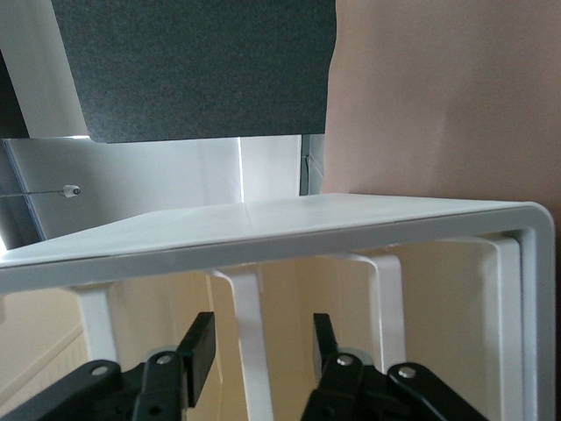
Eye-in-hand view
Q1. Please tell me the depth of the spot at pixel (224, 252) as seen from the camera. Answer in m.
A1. roughly 0.146 meters

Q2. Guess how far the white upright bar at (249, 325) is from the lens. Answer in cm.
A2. roughly 15.6 centimeters

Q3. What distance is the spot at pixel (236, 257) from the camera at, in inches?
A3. roughly 5.8 inches

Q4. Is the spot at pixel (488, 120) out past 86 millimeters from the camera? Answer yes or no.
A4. yes

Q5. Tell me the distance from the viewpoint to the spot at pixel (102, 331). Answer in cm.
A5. roughly 14.8 centimeters

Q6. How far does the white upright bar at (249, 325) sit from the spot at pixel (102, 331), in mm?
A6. roughly 65 millimeters

